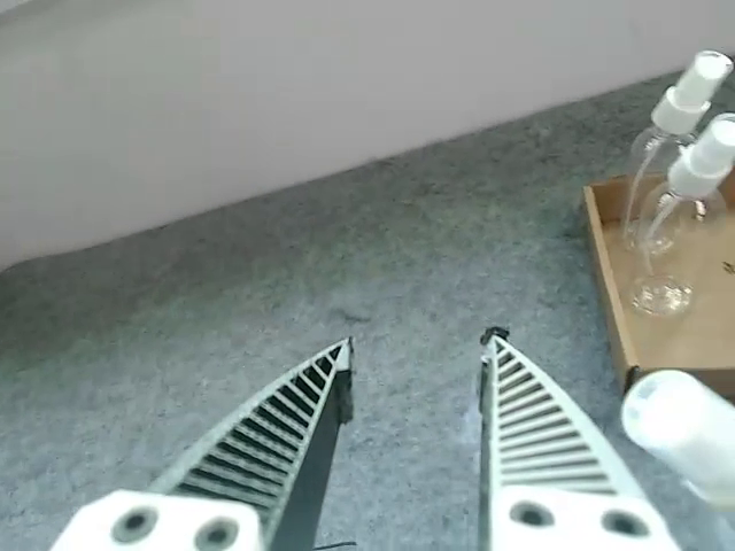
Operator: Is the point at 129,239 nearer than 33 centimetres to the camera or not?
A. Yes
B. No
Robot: B
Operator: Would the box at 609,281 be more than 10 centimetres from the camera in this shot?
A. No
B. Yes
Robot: B
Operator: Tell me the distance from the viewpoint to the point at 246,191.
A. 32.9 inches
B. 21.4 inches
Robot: B
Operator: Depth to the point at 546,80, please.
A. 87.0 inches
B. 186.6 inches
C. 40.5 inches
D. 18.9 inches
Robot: D
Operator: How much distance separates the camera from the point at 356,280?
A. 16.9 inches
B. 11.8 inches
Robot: A
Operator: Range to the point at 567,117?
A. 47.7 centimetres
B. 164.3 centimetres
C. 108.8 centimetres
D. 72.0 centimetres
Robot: A
